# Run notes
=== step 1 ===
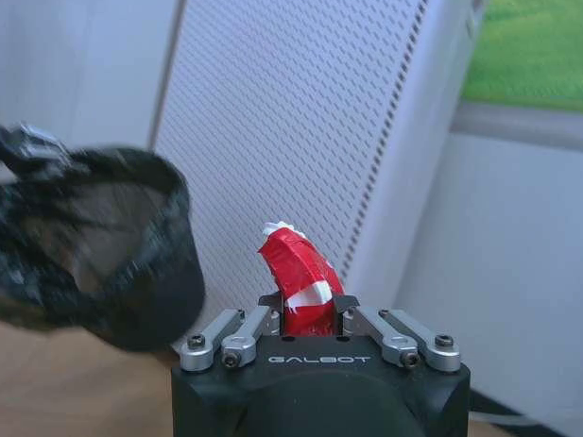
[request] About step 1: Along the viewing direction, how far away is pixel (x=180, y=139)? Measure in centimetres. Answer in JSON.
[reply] {"estimate_cm": 82.3}
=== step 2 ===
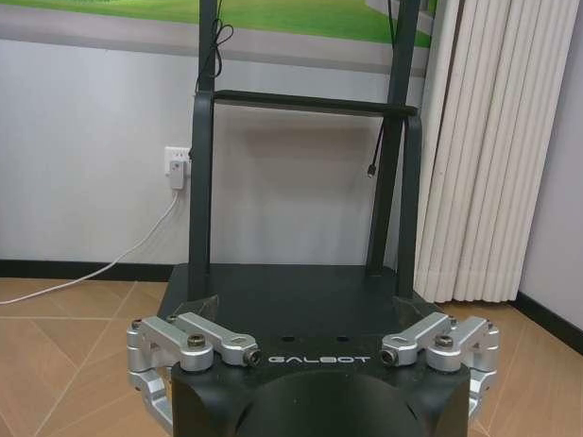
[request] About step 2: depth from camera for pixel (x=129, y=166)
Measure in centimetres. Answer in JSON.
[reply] {"estimate_cm": 108.5}
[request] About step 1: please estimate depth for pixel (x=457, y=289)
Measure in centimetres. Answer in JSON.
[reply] {"estimate_cm": 92.2}
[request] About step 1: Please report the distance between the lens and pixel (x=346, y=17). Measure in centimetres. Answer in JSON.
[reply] {"estimate_cm": 59.1}
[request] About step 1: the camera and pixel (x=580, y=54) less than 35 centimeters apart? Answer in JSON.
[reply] {"estimate": false}
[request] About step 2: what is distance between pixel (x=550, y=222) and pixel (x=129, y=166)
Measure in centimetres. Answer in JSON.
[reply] {"estimate_cm": 125.4}
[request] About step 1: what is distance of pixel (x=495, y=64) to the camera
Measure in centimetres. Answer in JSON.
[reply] {"estimate_cm": 85.9}
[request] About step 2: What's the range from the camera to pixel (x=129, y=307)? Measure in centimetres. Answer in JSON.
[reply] {"estimate_cm": 101.4}
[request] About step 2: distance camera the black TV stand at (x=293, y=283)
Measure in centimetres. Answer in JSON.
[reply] {"estimate_cm": 105.1}
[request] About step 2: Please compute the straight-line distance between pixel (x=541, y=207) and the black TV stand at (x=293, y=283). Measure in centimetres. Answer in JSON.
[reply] {"estimate_cm": 79.2}
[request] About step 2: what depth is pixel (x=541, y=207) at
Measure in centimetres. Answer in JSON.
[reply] {"estimate_cm": 112.8}
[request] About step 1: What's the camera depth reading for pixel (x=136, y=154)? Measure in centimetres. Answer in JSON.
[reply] {"estimate_cm": 49.6}
